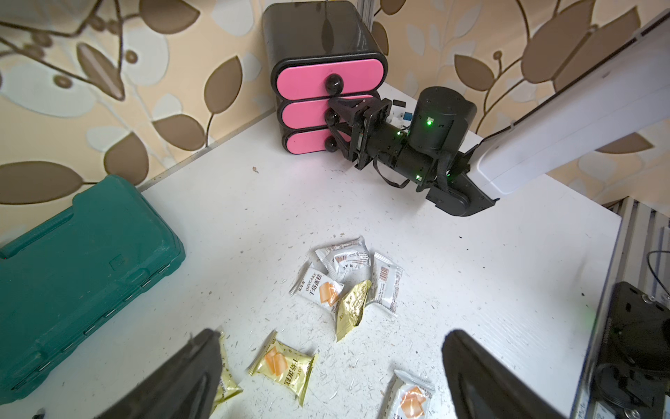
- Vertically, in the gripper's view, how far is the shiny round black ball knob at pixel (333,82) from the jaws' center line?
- up by 8.8 centimeters
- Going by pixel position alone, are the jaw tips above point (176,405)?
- yes
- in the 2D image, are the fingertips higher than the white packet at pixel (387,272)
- no
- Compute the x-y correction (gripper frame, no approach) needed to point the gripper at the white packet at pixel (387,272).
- right by 8.4 centimeters, down by 16.0 centimeters
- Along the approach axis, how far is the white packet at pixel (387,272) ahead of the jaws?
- 22.0 centimeters
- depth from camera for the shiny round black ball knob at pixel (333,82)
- 38.3 centimeters
